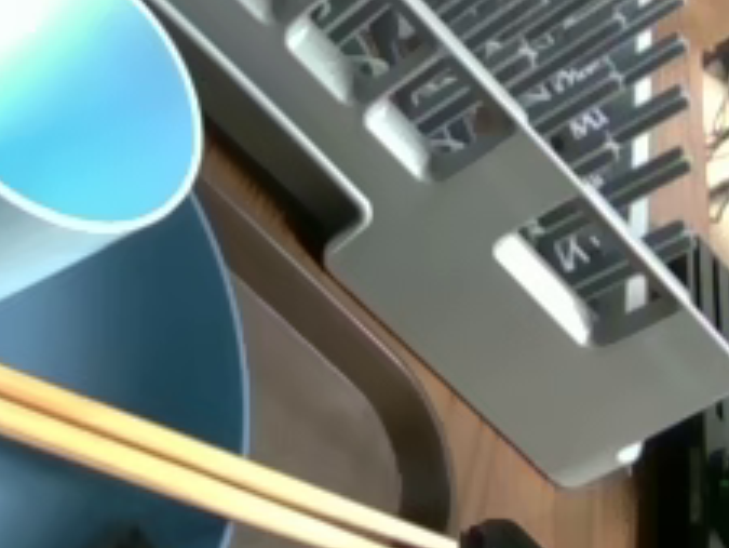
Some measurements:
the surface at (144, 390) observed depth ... 288 mm
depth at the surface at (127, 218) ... 229 mm
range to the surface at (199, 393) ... 281 mm
